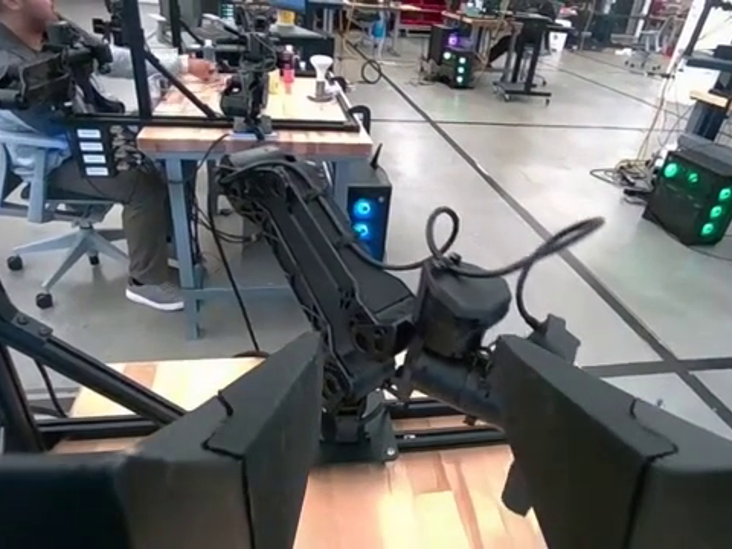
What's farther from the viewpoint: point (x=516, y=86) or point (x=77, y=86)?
point (x=516, y=86)
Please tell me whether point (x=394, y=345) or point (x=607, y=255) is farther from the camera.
point (x=607, y=255)
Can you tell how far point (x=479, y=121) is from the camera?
5.26 m
